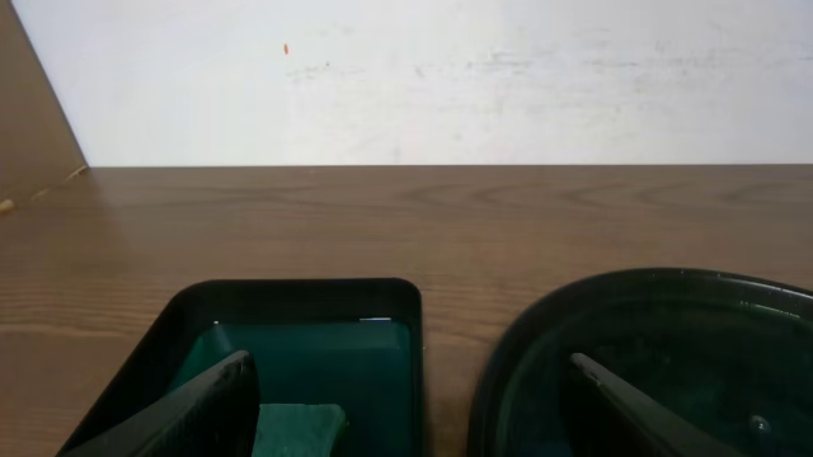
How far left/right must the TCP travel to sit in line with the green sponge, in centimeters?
Left: 6.0 cm
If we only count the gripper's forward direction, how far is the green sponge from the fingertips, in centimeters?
8.5 cm
